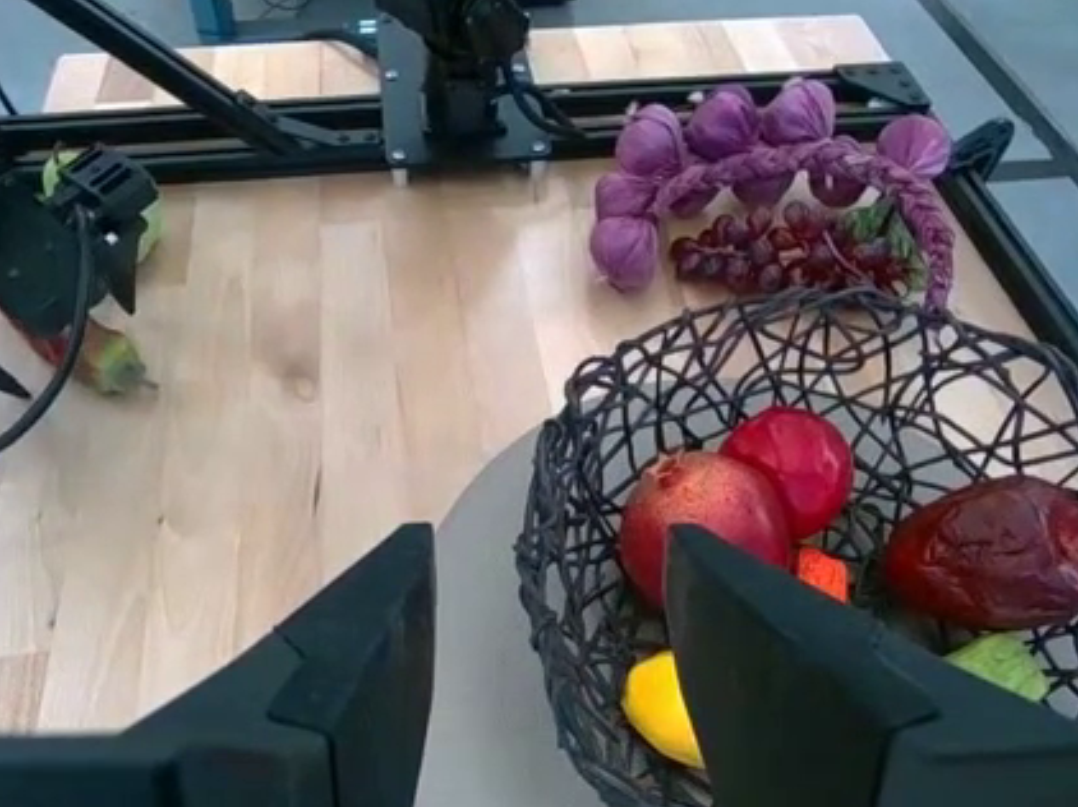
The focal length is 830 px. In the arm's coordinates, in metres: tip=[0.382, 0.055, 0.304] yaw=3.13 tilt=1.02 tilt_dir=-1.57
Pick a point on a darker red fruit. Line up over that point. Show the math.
Darker red fruit: pixel (1005, 552)
Spot straight below the gripper: below the image
Error right in the image ≈ 0.228 m
Error up in the image ≈ 0.130 m
Image right, in the arm's axes = (cos(yaw), sin(yaw)) = (cos(3.13), sin(3.13)) = (-1.000, 0.012)
Image up, in the arm's axes = (-sin(yaw), cos(yaw)) = (-0.012, -1.000)
Move = error right · image right + error up · image up = 0.228 · (-1.000, 0.012) + 0.130 · (-0.012, -1.000) = (-0.230, -0.127) m
New position = tip + move = (0.382, 0.055) + (-0.230, -0.127) = (0.152, -0.072) m
Distance to move = √((-0.230)² + (-0.127)²) = 0.263 m
Lined up to begin with (within 0.02 m)? 0.263 ≥ 0.02, so no
